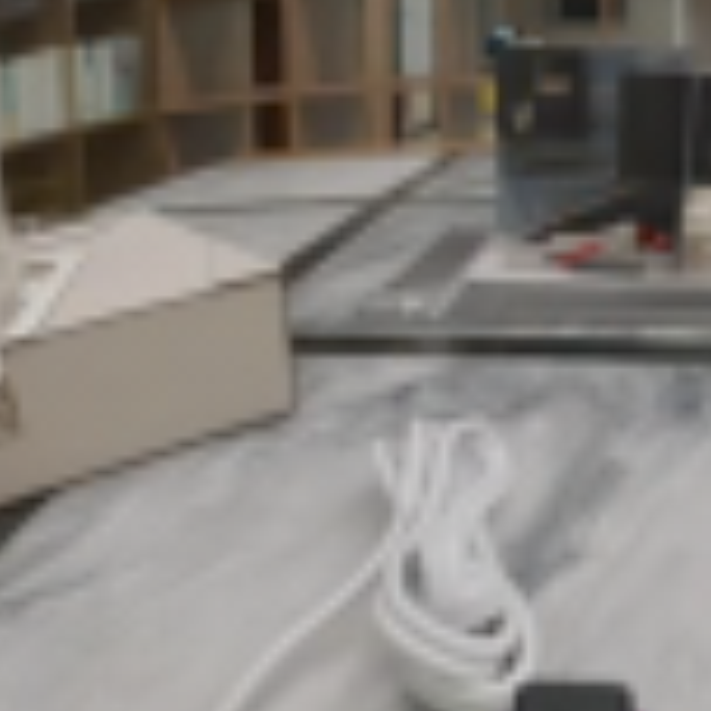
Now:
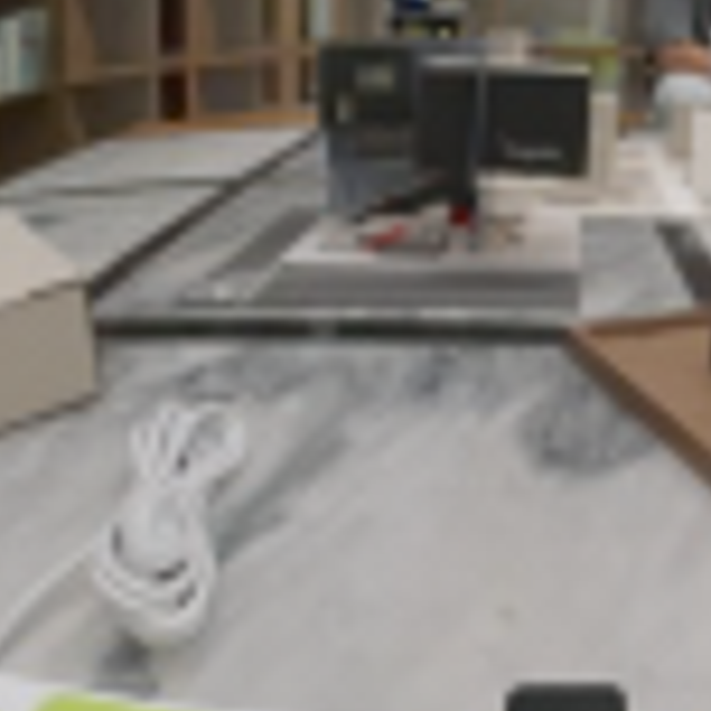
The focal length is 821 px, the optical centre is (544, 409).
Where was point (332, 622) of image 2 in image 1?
[684, 677]
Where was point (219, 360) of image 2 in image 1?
[430, 377]
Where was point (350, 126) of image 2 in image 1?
[526, 136]
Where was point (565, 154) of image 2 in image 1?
out of view
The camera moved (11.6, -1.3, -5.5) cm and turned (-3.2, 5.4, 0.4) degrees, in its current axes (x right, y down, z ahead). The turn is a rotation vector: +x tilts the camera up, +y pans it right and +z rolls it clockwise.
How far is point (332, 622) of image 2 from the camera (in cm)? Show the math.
In image 1: (684, 677)
Lens distortion: too large to triangulate
Depth ~ 34.0 cm
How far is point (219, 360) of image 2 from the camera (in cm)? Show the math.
In image 1: (430, 377)
Lens distortion: too large to triangulate
Depth ~ 57.4 cm
